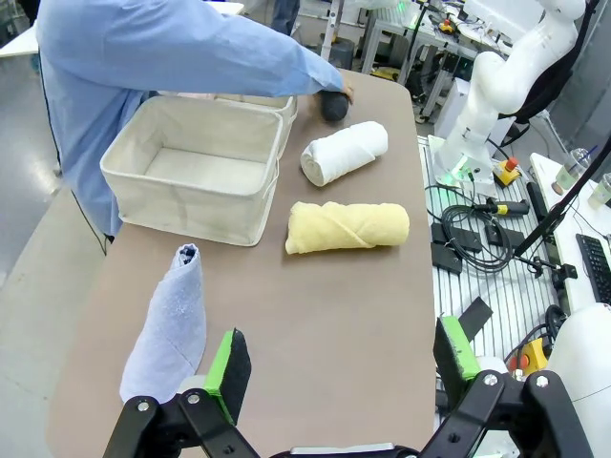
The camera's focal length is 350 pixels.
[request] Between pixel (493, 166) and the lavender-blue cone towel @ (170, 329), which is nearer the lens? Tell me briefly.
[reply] The lavender-blue cone towel @ (170, 329), I think.
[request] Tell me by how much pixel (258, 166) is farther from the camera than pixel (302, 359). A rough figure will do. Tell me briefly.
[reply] by 21 cm
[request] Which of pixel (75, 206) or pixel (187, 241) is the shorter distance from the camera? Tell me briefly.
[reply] Pixel (187, 241) is nearer the lens.
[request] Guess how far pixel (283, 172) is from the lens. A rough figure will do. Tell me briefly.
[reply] Close to 73 cm.
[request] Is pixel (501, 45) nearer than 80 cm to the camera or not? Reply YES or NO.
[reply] NO
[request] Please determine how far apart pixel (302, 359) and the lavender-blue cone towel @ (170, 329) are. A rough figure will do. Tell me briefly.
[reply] 21 cm
